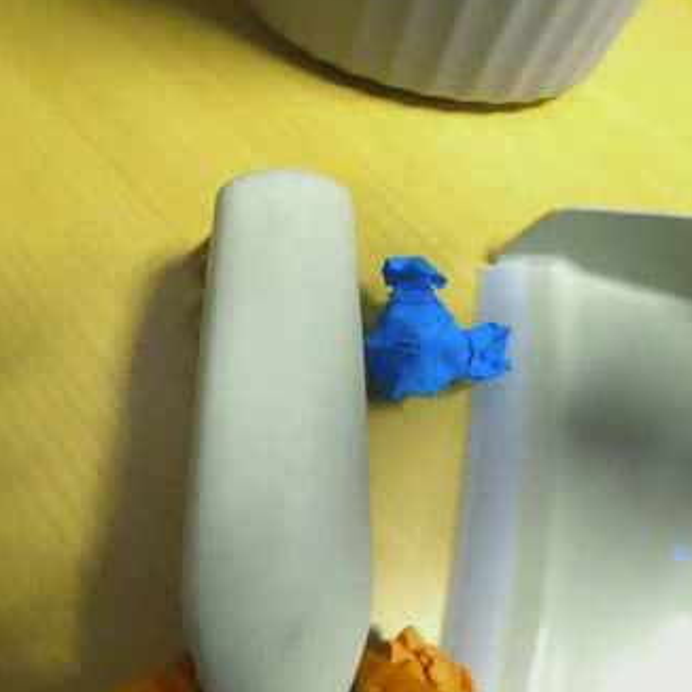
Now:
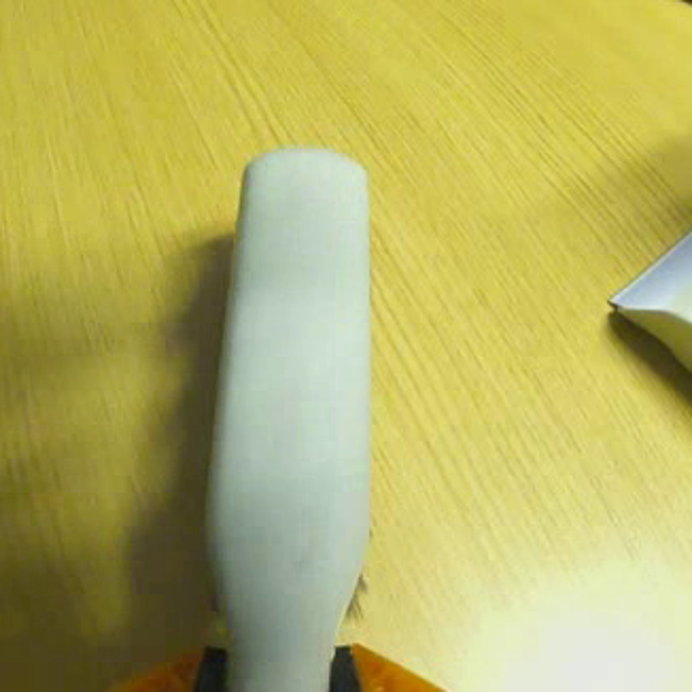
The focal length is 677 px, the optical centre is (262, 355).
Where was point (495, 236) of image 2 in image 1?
hidden
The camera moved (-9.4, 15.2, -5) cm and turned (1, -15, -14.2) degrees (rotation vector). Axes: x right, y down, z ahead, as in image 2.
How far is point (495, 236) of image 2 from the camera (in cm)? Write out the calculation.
Match in image 1: hidden, so can't triangulate
Depth by eye ≈ 21.7 cm
